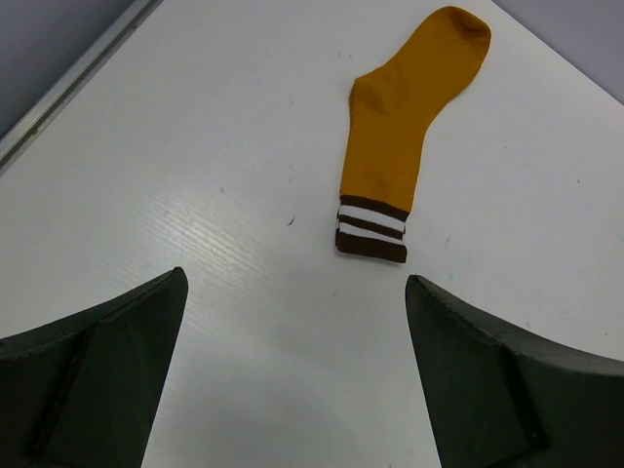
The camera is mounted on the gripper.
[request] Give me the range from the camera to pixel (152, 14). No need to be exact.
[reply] 361 mm
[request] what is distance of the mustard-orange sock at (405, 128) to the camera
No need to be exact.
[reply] 399 mm
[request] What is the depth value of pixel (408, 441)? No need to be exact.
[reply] 352 mm
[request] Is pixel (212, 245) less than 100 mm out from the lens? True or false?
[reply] False
